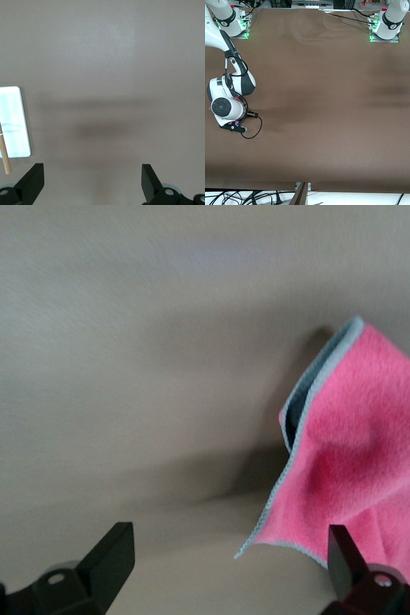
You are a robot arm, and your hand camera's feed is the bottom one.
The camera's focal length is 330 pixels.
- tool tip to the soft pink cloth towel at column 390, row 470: 9.1 cm.
